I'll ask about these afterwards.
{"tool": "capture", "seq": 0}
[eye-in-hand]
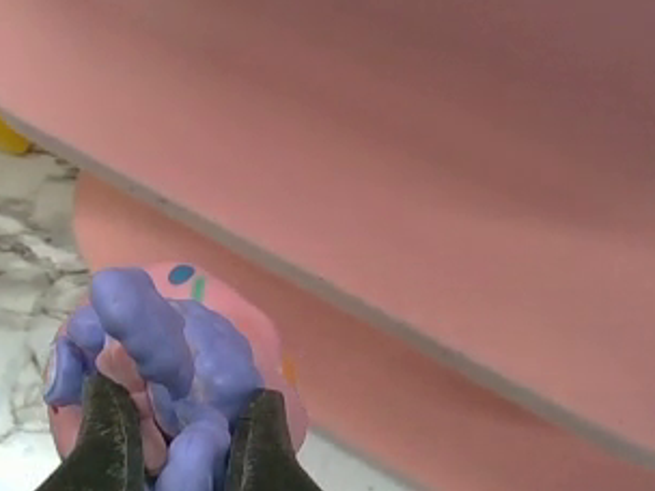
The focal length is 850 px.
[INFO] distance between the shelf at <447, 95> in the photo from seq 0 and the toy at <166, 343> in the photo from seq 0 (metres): 0.193
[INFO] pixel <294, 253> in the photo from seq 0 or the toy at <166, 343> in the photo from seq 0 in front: toy at <166, 343> in the photo from seq 0
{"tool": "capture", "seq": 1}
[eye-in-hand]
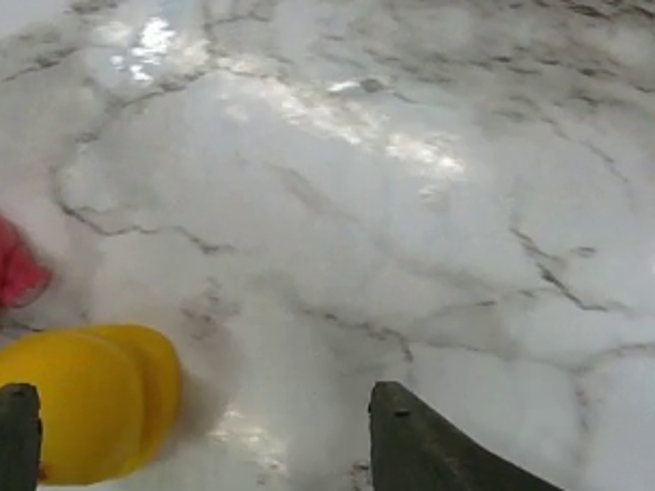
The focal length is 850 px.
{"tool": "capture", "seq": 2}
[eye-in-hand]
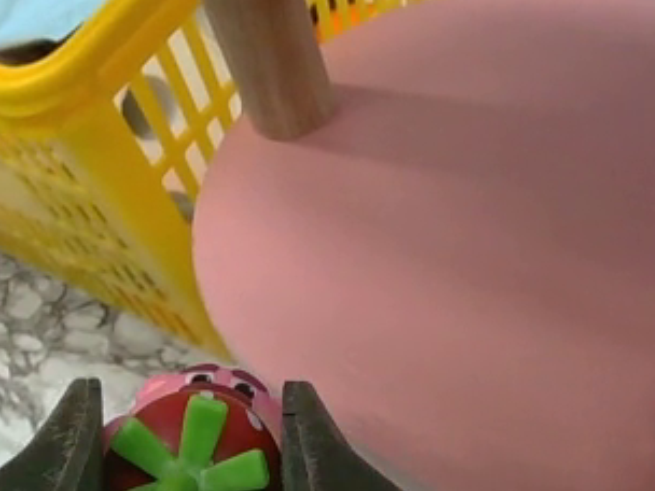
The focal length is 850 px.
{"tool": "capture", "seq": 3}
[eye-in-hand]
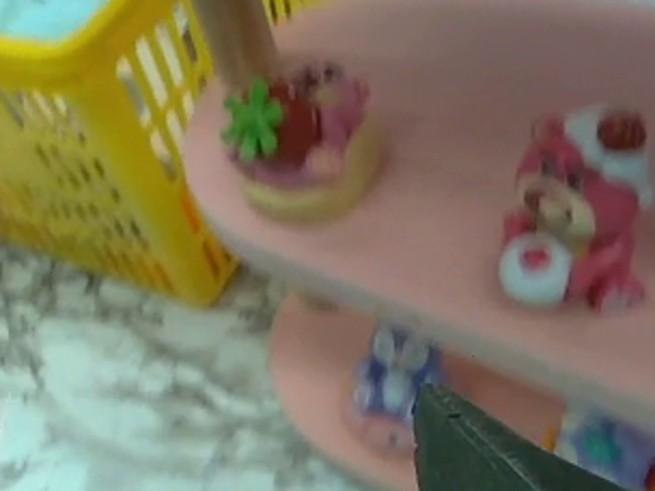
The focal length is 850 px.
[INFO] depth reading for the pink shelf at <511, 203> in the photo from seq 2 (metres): 0.245
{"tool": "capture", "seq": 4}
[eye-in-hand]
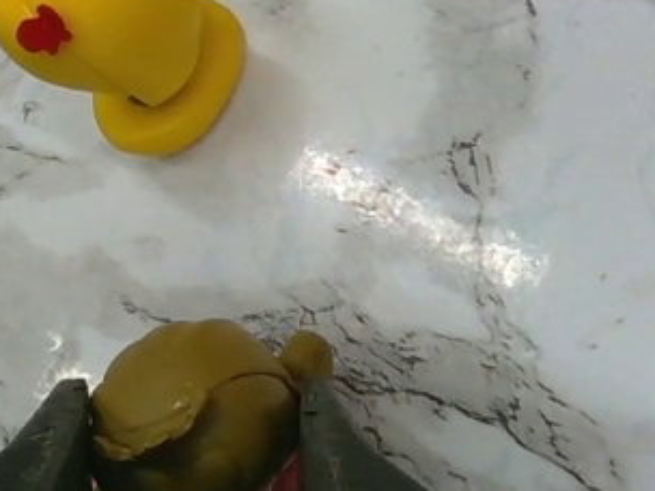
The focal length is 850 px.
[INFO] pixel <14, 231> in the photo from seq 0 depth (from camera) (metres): 0.508
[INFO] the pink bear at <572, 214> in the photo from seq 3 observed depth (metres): 0.253
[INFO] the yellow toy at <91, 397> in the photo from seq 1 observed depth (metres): 0.183
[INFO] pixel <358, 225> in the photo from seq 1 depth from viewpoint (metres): 0.220
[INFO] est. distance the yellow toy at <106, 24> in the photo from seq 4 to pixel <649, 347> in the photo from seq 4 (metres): 0.113
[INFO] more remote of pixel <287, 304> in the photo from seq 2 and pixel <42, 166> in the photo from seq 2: pixel <42, 166> in the photo from seq 2
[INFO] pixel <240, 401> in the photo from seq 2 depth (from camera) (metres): 0.134
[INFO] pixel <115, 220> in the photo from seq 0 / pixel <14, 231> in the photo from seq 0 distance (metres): 0.081
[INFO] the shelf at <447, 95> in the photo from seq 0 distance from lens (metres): 0.291
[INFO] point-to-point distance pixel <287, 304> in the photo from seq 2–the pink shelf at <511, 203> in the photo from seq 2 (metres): 0.069
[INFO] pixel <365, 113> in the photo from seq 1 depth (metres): 0.221
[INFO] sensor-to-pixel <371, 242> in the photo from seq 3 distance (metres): 0.301
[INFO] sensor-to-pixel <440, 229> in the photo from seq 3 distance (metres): 0.298
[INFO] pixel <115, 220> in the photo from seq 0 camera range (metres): 0.473
